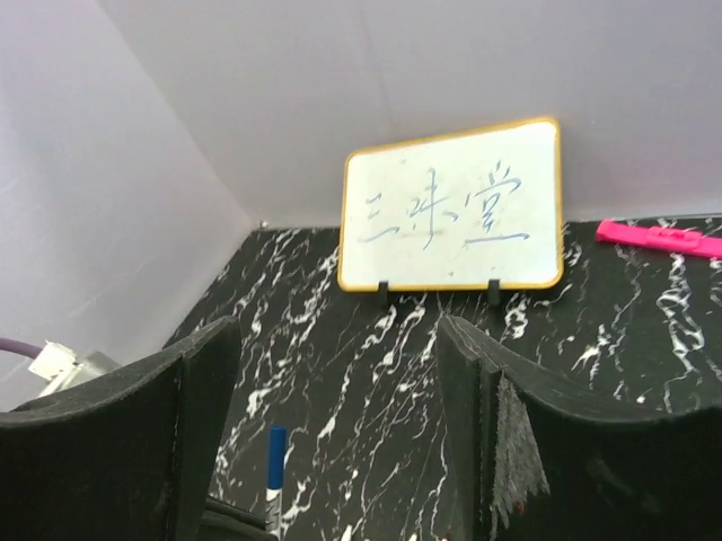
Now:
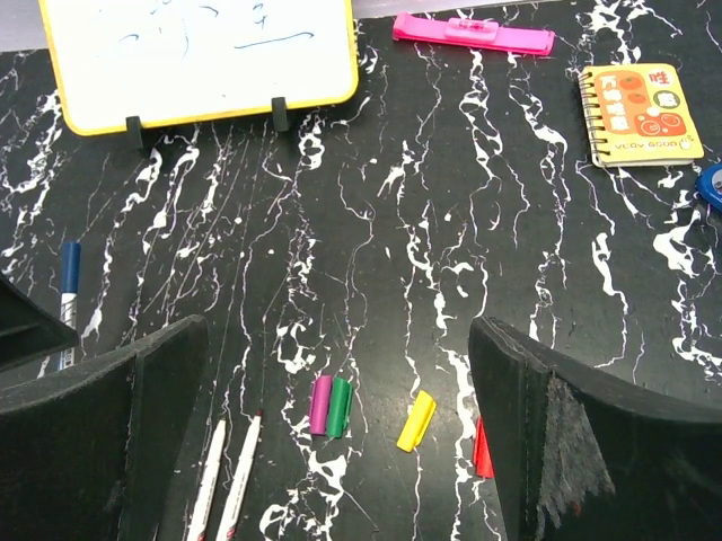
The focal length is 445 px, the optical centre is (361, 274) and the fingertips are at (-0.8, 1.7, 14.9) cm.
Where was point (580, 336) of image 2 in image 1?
out of view
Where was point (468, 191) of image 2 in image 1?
[664, 378]
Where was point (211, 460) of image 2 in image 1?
out of view
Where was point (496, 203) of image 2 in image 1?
[694, 395]
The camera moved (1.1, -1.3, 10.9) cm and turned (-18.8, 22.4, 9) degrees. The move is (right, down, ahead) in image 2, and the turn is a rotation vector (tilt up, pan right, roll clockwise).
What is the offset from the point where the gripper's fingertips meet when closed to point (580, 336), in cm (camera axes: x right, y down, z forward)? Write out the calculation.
Same point in image 1: out of view, so can't triangulate
Depth by eye ~ 32.2 cm
Right of the camera ~ 16.0 cm
Down from the camera ~ 4.5 cm
Offset = (right, down, depth) - fingertips = (16.0, 4.5, 32.2) - (-0.8, 1.7, 14.9) = (16.8, 2.8, 17.3) cm
Between the fingers? no
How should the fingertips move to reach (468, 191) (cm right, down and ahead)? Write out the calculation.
Same point in image 1: (664, 378)
Lens distortion: small, but there's too little parallax to triangulate reliably
Depth by eye ~ 38.3 cm
Right of the camera = (x - centre x) * depth / focal length = (468 - 361) * 38.3 / 445 = 9.2 cm
Down from the camera = (y - centre y) * depth / focal length = (191 - 274) * 38.3 / 445 = -7.1 cm
Offset = (right, down, depth) - fingertips = (9.2, -7.1, 38.3) - (-0.8, 1.7, 14.9) = (10.0, -8.8, 23.4) cm
Between the fingers? no
